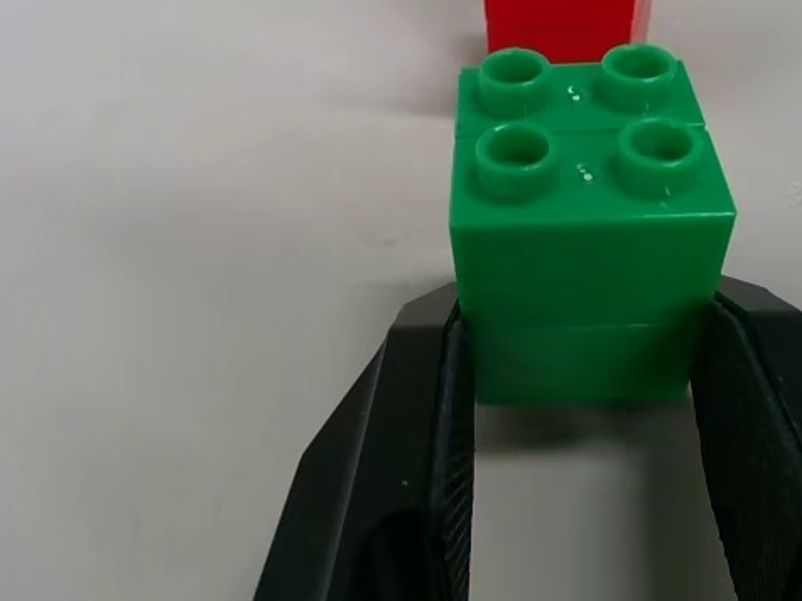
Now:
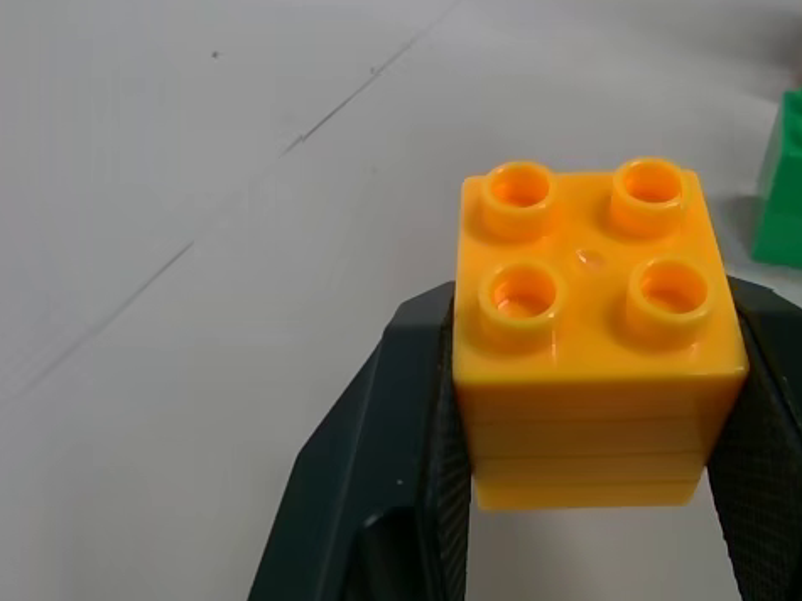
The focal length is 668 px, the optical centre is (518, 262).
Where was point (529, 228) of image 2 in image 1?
moved
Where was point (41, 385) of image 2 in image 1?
out of view
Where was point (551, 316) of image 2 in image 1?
moved
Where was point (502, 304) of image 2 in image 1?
moved
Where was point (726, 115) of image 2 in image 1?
[370, 168]
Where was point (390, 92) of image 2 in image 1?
out of view
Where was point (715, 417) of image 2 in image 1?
on the gripper
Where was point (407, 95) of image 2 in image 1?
out of view
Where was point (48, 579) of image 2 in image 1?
out of view
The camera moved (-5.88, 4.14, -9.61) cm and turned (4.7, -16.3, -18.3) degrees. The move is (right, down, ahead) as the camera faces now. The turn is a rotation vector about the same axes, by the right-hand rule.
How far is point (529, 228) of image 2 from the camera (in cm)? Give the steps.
Same point in image 1: it moved, so can't triangulate
Depth by eye ≈ 8.3 cm
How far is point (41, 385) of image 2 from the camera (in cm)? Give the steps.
Same point in image 1: out of view, so can't triangulate
Depth by eye ≈ 16.0 cm
